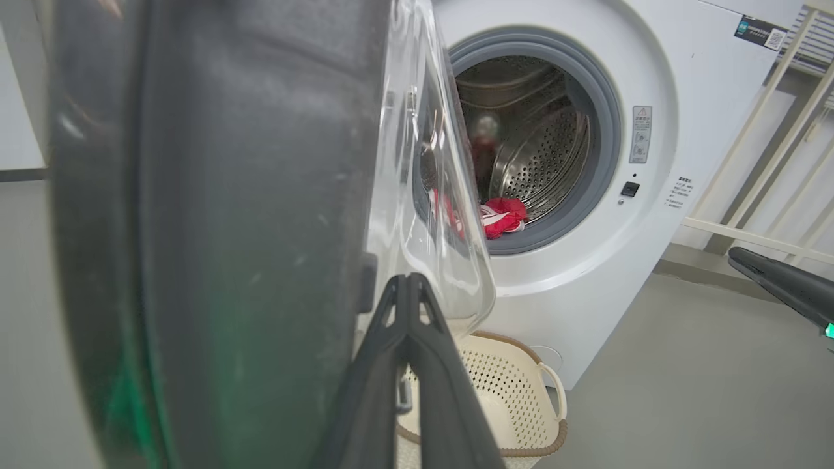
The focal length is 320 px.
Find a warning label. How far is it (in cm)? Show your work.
Pixel: (641, 111)
Endpoints: (639, 163), (642, 106)
Size in the image = √((642 − 639)² + (163 − 106)²) = 57 px
Actual size ≈ 7.4 cm
Distance from the camera = focal length × actual size ÷ size in the image = 320 × 7.4 ÷ 57 = 41.5 cm
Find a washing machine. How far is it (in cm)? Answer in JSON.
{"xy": [609, 85], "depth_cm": 39.9}
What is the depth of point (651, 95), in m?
0.397
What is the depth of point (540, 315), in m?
0.542
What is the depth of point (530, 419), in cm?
51.1
